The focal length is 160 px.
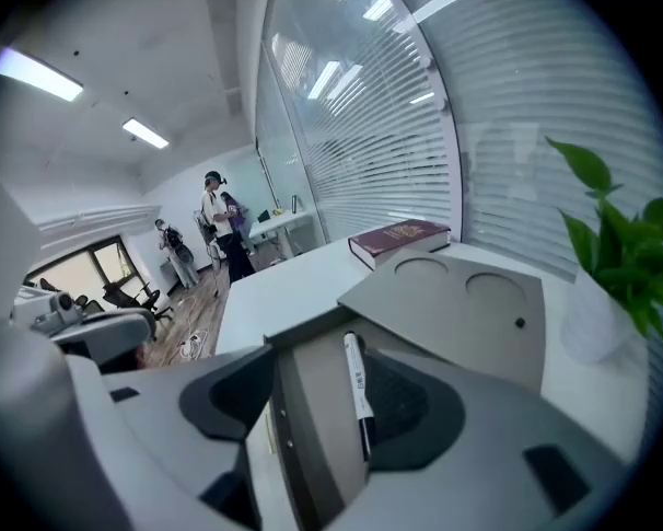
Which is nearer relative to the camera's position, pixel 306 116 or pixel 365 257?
pixel 365 257

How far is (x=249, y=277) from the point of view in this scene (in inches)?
19.62

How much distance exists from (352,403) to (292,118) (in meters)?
1.474

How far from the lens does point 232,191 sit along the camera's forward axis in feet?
10.634

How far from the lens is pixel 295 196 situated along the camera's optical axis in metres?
1.729

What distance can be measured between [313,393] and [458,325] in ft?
0.562

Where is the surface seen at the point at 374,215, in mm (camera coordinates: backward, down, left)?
(-679, -214, -184)

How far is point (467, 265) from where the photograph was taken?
0.693 feet

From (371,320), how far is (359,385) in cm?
7.2

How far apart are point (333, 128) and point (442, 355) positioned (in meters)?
0.882

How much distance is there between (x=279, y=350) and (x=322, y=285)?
17.8 cm

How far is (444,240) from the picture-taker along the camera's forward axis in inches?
14.22

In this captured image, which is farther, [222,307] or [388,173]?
[222,307]

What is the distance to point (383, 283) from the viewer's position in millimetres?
234

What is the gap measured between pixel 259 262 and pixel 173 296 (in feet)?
7.218

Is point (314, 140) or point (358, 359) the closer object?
point (358, 359)

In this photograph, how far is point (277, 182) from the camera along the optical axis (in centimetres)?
245.8

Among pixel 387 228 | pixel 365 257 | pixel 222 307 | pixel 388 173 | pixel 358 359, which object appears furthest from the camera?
pixel 222 307

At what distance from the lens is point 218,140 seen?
9.018ft

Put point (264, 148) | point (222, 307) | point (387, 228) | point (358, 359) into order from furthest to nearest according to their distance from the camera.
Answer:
point (264, 148) > point (222, 307) > point (387, 228) > point (358, 359)

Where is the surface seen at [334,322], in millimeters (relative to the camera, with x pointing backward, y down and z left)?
(-227, 81, -4)

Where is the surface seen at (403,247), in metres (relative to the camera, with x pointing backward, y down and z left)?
(-0.336, -0.037, -0.152)

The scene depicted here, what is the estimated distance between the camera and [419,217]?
1.546ft
